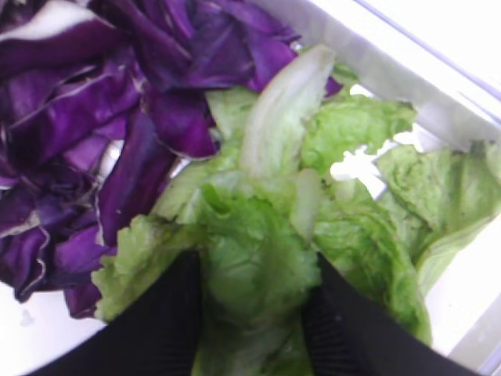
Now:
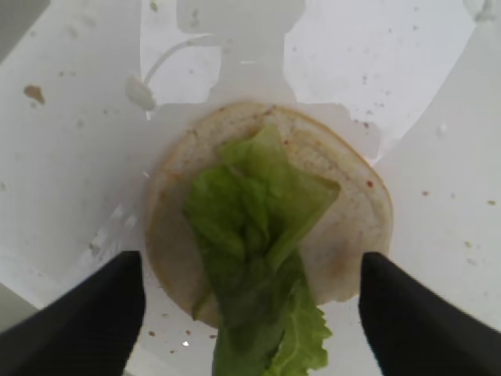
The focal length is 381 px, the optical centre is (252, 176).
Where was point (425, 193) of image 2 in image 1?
out of view
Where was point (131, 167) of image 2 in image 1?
out of view
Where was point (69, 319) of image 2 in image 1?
on the gripper
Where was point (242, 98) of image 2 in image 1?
out of view
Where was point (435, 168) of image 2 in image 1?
out of view
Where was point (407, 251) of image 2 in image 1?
out of view
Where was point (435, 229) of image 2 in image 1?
out of view
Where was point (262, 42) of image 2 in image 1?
out of view
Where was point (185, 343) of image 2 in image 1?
out of view
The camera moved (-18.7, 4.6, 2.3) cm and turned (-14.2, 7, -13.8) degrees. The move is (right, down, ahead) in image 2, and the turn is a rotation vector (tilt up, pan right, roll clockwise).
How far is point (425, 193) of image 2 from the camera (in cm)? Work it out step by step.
In image 1: out of view, so can't triangulate
Depth ~ 14.6 cm
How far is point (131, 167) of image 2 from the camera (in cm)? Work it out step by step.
In image 1: out of view, so can't triangulate
Depth ~ 14.2 cm
